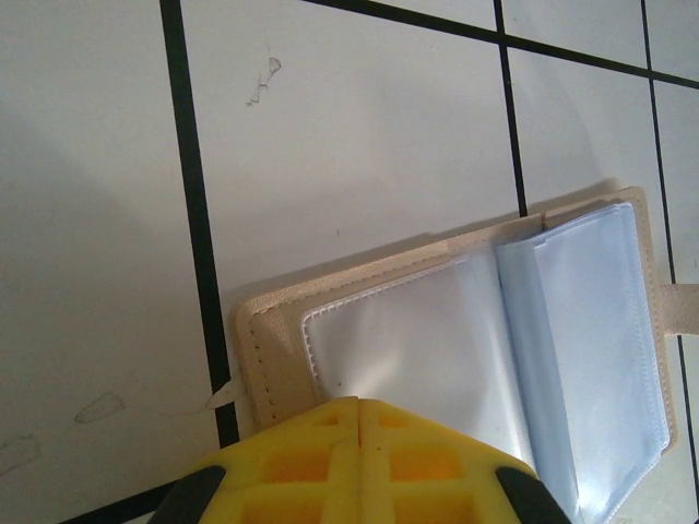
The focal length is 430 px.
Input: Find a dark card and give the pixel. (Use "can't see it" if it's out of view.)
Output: can't see it
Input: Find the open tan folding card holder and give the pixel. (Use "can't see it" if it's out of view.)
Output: column 437, row 328
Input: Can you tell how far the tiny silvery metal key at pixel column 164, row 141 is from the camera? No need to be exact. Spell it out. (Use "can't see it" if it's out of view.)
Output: can't see it
